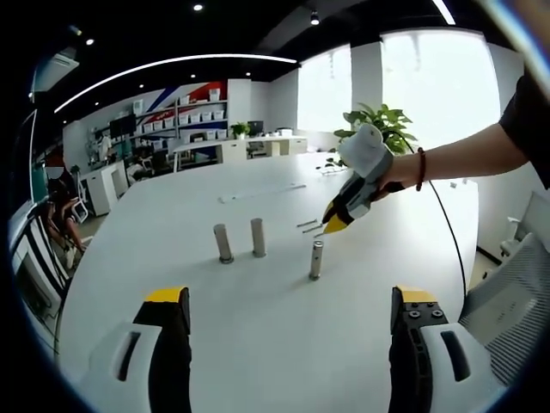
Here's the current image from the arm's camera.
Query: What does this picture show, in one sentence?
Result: A fisheye view of a person holding a yellow-tipped handheld tool over a white table with small metallic cylinders standing on it, in an office-like room.
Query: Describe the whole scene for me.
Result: A white table in a bright office or lab has a few upright metallic cylinders and some thin rods lying on it. A person on the right, wearing a reddish bracelet, holds a white, black and yellow handheld device over the table. Behind are shelves with white bins, green plants and bright windows, and two gripper jaws with yellow tips show at the bottom.
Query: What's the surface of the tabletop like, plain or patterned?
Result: Plain white, no pattern
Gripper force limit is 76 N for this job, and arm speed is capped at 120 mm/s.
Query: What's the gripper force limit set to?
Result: The gripper force limit is 76 N.
Query: how far between the surface at x=239, y=230 and the metal pins at x=258, y=238
Result: As the crow flies, the surface at x=239, y=230 to the metal pins at x=258, y=238 is 10.5 cm.
